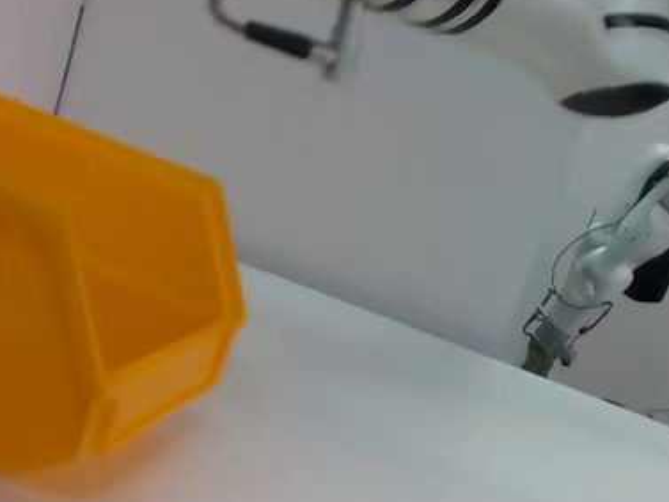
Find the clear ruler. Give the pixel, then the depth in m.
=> clear ruler not found
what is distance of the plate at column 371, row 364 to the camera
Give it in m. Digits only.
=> not in frame
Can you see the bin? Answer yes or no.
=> yes
